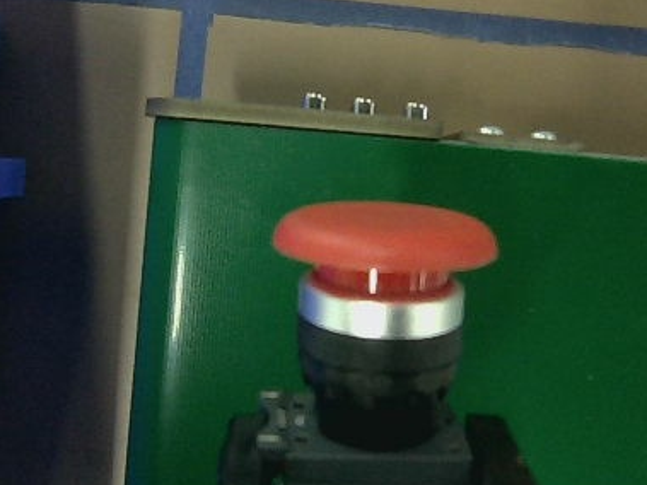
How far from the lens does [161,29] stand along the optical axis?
0.905 ft

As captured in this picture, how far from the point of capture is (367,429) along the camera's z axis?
0.445 ft

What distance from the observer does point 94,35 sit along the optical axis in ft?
0.904

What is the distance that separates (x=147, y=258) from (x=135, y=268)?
0.069 meters

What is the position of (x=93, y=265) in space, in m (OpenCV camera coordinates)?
(-0.082, 0.008, 0.283)

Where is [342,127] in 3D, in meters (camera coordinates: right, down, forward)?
(0.005, -0.031, 0.208)

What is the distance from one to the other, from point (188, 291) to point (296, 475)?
0.288 ft

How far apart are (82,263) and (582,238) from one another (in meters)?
0.170

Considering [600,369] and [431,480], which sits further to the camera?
[600,369]

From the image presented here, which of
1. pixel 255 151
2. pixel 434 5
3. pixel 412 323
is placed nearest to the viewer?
pixel 412 323

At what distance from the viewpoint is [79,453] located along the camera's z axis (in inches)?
11.36

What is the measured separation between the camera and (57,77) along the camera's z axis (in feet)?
0.907

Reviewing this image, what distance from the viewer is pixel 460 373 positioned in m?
0.215

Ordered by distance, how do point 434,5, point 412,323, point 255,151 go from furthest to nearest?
1. point 434,5
2. point 255,151
3. point 412,323

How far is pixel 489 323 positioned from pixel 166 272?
0.087m

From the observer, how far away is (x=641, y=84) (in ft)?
0.918

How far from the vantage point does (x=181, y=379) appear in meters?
0.214

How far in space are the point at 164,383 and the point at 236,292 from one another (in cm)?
3.1

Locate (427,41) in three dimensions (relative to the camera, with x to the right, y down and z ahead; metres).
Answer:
(0.037, -0.071, 0.278)

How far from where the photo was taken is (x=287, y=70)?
0.911 ft

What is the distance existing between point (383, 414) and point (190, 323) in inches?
3.57

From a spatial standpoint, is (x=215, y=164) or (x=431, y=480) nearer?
(x=431, y=480)

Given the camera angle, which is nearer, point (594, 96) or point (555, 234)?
point (555, 234)
